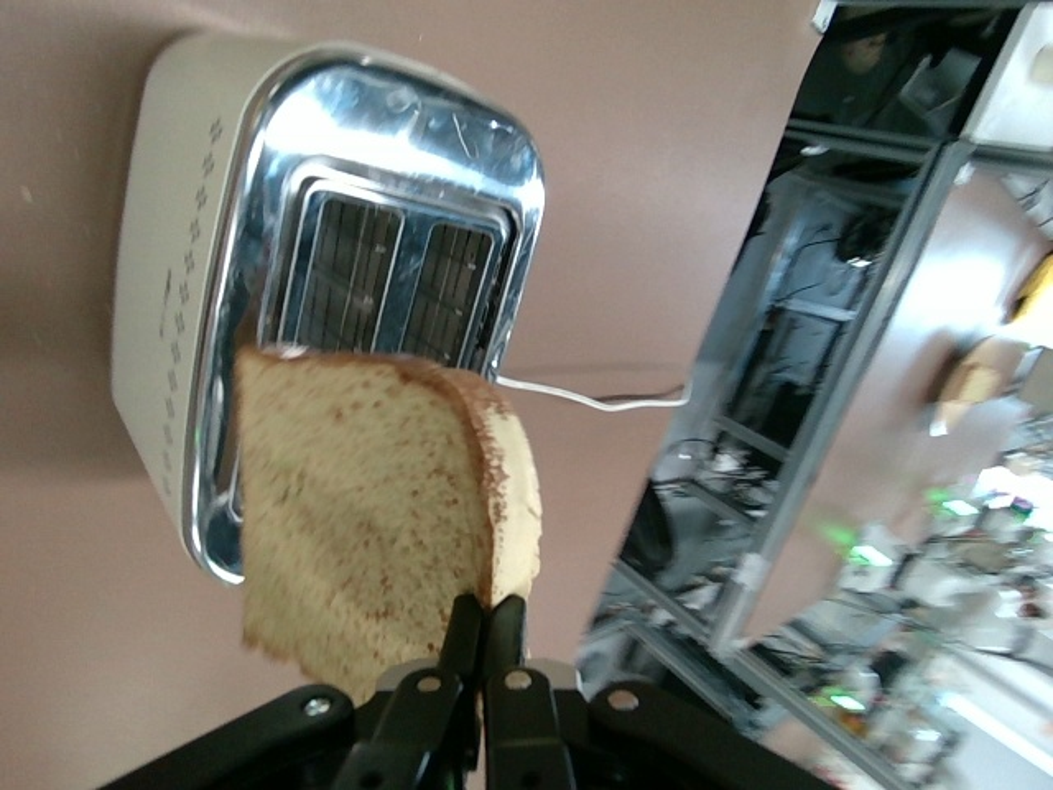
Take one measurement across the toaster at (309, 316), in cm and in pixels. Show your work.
True size ≈ 21.3 cm
Edge pixels: (115, 280), (505, 353)
Size in pixels = √((505 − 115)² + (353 − 280)²) = 397 px
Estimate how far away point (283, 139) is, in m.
0.227
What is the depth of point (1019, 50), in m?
1.119
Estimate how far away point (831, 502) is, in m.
1.509
